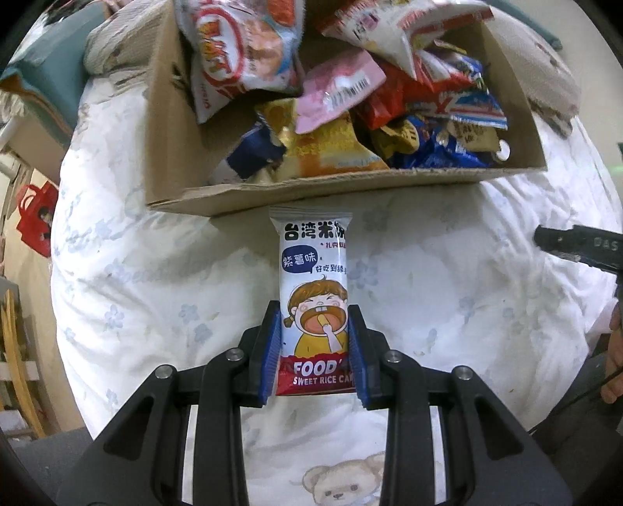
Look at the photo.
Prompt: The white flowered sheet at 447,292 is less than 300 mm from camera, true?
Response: yep

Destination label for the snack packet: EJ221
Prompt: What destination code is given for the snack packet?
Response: It is EJ221.

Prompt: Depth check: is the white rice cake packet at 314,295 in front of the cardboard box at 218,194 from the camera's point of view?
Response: nope

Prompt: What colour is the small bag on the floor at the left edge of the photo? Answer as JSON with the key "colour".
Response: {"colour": "red"}

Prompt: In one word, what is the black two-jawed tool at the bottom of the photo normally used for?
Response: Gripping

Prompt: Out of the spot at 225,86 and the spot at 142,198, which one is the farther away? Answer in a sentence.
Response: Comparing the spot at 225,86 with the spot at 142,198, the object at greater depth is the spot at 142,198.

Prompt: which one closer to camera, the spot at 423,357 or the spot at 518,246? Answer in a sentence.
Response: When the spot at 423,357 and the spot at 518,246 are compared by distance to the camera, the closer is the spot at 423,357.

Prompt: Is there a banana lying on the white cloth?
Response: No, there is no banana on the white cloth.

